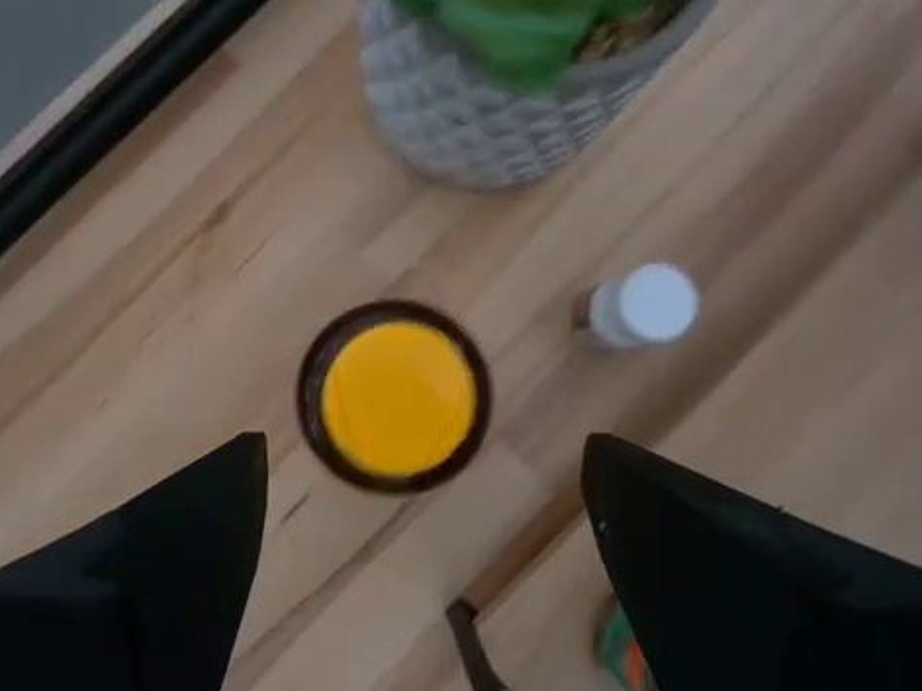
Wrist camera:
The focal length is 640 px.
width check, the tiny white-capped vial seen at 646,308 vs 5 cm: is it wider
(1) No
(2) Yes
(1) No

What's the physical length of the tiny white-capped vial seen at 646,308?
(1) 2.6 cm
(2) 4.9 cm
(2) 4.9 cm

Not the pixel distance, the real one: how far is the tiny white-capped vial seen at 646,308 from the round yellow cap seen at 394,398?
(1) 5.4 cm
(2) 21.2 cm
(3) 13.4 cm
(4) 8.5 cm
(3) 13.4 cm

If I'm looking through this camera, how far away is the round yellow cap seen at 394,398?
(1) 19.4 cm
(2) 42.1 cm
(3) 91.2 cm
(1) 19.4 cm

